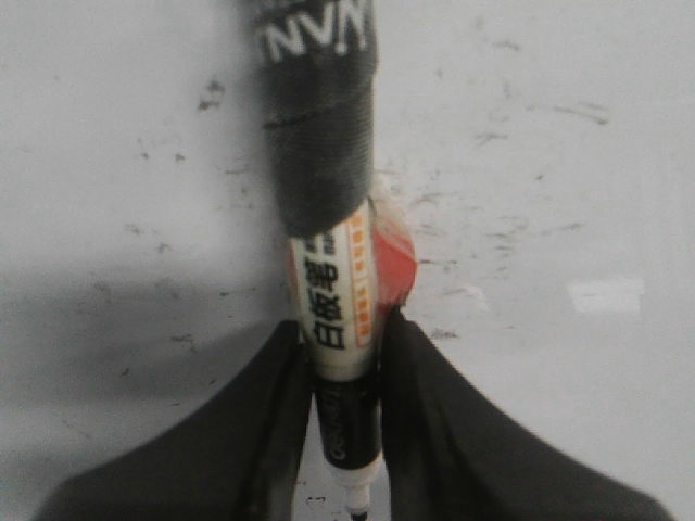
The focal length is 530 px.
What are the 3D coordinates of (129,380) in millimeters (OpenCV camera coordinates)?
(-59, 39, 146)

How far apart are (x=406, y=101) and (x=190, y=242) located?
5.9cm

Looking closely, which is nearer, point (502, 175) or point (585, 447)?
point (502, 175)

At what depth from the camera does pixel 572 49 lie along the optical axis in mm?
104

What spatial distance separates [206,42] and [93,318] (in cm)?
7.7

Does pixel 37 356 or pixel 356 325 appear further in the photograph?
pixel 37 356

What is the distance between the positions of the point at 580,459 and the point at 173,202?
14.3cm

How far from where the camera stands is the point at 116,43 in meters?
0.104

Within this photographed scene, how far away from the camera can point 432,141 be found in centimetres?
11.3

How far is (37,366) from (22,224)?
4.4 centimetres

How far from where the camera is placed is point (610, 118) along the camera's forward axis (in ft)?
0.365

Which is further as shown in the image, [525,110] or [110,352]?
[110,352]

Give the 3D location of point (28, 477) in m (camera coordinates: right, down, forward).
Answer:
(-0.099, 0.074, 0.166)

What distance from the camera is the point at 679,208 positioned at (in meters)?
0.122

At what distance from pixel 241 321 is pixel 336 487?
70 millimetres

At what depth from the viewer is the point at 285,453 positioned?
8.7 centimetres

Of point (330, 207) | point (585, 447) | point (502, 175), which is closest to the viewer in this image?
point (330, 207)

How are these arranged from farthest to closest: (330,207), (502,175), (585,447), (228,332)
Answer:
(585,447) → (228,332) → (502,175) → (330,207)

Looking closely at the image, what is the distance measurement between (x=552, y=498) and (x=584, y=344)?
0.097 metres

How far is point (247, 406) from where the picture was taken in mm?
83

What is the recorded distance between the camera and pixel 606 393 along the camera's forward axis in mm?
153

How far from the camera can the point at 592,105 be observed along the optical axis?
4.32 inches

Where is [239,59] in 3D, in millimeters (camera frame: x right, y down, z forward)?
(-21, -35, 105)
